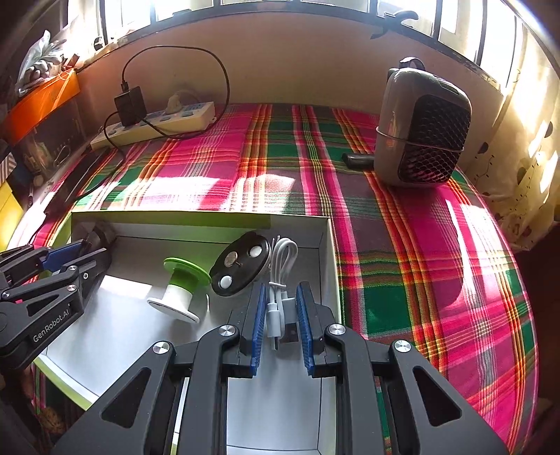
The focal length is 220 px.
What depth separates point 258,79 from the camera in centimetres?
33.0

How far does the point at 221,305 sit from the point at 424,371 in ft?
0.397

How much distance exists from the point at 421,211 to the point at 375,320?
138 millimetres

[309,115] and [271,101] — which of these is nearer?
[309,115]

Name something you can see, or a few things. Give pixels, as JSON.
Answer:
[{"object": "limp white cable", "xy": [278, 280]}]

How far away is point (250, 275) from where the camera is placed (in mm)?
122

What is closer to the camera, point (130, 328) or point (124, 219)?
point (130, 328)

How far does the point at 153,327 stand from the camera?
0.394 feet

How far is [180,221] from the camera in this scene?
14.3cm

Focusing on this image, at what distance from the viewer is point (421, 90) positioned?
0.404 ft

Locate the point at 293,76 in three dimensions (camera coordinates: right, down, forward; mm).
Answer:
(28, -296, 324)

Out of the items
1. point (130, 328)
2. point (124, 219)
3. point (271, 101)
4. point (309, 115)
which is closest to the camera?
point (130, 328)

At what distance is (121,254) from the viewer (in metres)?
0.152

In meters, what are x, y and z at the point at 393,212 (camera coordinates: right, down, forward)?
(0.114, -0.022, 0.191)

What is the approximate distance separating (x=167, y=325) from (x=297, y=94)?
1.377 ft

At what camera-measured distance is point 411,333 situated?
12.0 centimetres

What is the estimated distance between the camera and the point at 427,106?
13.1 cm

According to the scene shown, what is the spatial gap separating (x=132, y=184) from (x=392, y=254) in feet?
0.944
